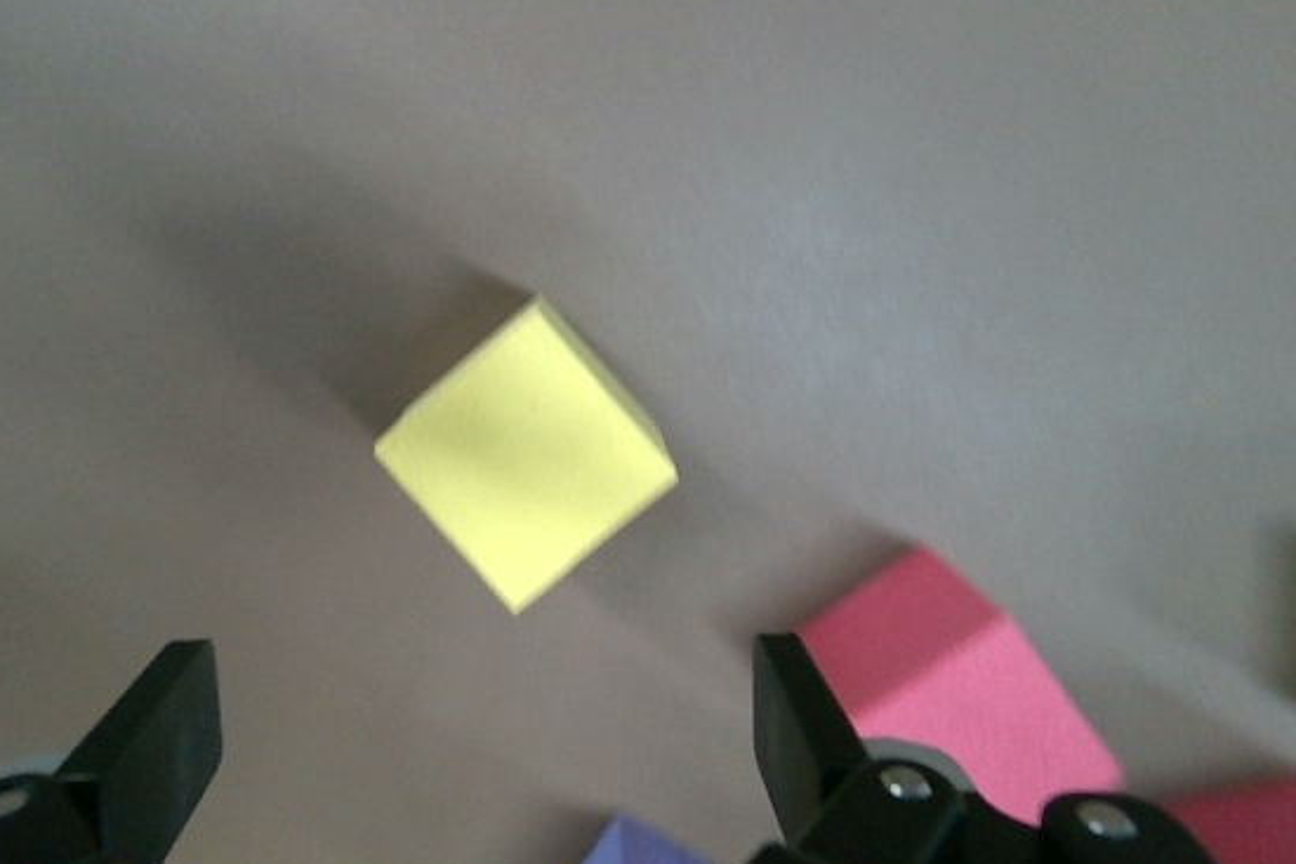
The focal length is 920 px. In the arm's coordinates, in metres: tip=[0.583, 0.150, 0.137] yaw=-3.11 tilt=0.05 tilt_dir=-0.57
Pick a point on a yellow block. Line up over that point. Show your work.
Yellow block: at (529, 455)
Spot straight below the gripper: (515, 518)
Error right in the image: about 0.004 m
Error up in the image: about 0.017 m
Image right, in the arm's axes = (cos(yaw), sin(yaw)) = (cos(-3.11), sin(-3.11)) = (-1.000, -0.032)
Image up, in the arm's axes = (-sin(yaw), cos(yaw)) = (0.032, -1.000)
Move = error right * image right + error up * image up = 0.004 * (-1.000, -0.032) + 0.017 * (0.032, -1.000) = (-0.003, -0.017) m
Target = tip + move = (0.583, 0.150) + (-0.003, -0.017) = (0.580, 0.133) m
Length of the move = sqrt((-0.003)^2 + (-0.017)^2) = 0.017 m
Lined up before the move (within 0.02 m)? 0.017 < 0.02, so yes
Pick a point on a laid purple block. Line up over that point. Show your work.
Laid purple block: at (627, 841)
Spot straight below the gripper: (515, 518)
Error right in the image: about 0.032 m
Error up in the image: about -0.129 m
Image right, in the arm's axes = (cos(yaw), sin(yaw)) = (cos(-3.11), sin(-3.11)) = (-1.000, -0.032)
Image up, in the arm's axes = (-sin(yaw), cos(yaw)) = (0.032, -1.000)
Move = error right * image right + error up * image up = 0.032 * (-1.000, -0.032) + (-0.129) * (0.032, -1.000) = (-0.036, 0.128) m
Target = tip + move = (0.583, 0.150) + (-0.036, 0.128) = (0.547, 0.278) m
Length of the move = sqrt((-0.036)^2 + 0.128^2) = 0.133 m
Lined up before the move (within 0.02 m)? 0.133 >= 0.02, so no
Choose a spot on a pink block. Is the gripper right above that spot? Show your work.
Pink block: at (927, 665)
Spot straight below the gripper: (515, 518)
Error right in the image: about 0.114 m
Error up in the image: about -0.047 m
Image right, in the arm's axes = (cos(yaw), sin(yaw)) = (cos(-3.11), sin(-3.11)) = (-1.000, -0.032)
Image up, in the arm's axes = (-sin(yaw), cos(yaw)) = (0.032, -1.000)
Move = error right * image right + error up * image up = 0.114 * (-1.000, -0.032) + (-0.047) * (0.032, -1.000) = (-0.116, 0.043) m
Target = tip + move = (0.583, 0.150) + (-0.116, 0.043) = (0.467, 0.193) m
Length of the move = sqrt((-0.116)^2 + 0.043^2) = 0.124 m
Lined up (within 0.02 m)? 0.124 >= 0.02, so no
